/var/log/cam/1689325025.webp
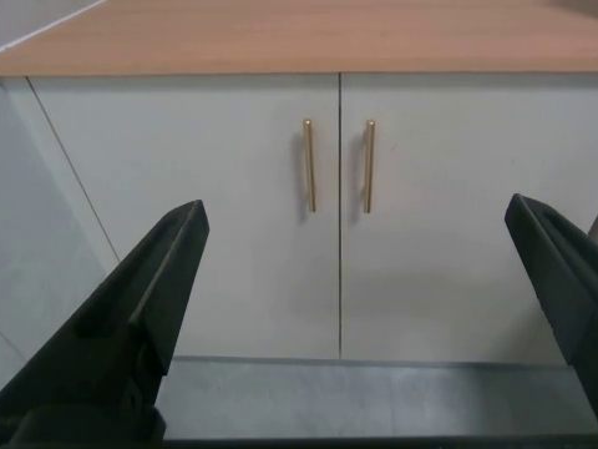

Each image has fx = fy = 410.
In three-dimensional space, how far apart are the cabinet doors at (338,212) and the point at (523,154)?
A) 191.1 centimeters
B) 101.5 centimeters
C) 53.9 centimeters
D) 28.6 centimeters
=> D
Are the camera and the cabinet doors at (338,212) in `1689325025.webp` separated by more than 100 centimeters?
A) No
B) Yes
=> A
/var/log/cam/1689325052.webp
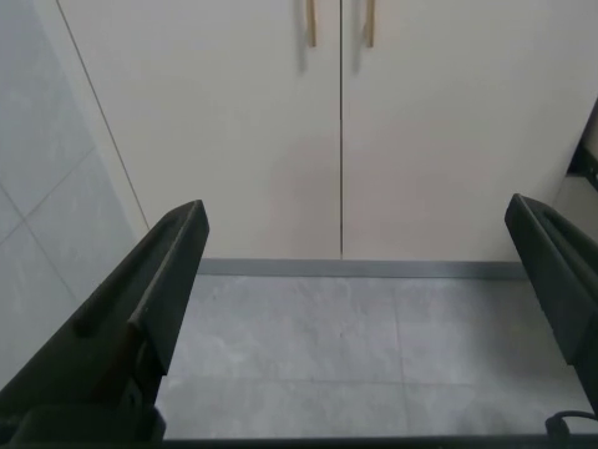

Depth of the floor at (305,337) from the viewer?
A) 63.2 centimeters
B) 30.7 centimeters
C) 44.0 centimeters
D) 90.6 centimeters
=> D
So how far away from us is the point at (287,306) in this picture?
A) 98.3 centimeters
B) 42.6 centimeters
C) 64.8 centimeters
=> A
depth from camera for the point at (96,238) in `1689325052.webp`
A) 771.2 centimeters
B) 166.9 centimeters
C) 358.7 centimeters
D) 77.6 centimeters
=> D
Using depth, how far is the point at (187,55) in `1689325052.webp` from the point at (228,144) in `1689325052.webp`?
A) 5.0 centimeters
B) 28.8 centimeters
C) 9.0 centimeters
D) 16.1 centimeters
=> D
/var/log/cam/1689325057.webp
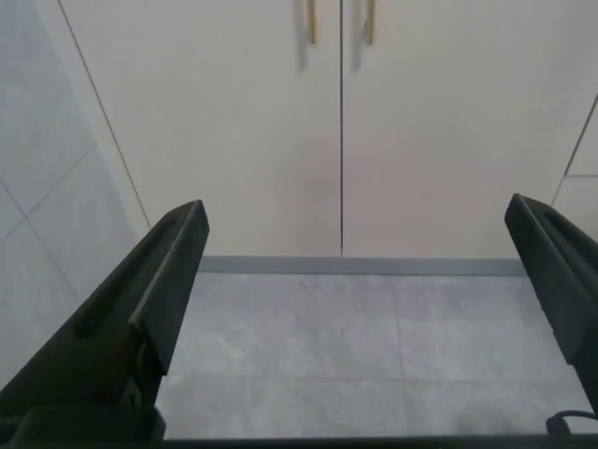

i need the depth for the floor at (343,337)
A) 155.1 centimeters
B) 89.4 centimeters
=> B
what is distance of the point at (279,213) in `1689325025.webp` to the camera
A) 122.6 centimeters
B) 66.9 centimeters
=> B
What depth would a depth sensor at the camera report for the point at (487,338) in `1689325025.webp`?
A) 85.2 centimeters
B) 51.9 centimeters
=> A
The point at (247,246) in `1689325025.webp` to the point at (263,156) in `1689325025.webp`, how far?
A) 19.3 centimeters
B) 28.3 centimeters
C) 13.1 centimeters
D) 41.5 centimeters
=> A
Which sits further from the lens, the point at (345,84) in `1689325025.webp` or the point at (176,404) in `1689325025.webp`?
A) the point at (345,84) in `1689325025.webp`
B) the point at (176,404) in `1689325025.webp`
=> B
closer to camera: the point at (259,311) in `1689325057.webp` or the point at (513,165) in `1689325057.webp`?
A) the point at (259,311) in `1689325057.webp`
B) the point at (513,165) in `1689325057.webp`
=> B
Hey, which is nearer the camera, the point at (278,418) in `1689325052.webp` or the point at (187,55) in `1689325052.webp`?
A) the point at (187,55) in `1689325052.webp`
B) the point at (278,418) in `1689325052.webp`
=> A
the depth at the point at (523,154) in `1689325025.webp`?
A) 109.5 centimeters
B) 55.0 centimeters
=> B
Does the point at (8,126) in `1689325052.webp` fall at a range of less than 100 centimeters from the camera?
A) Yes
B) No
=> A
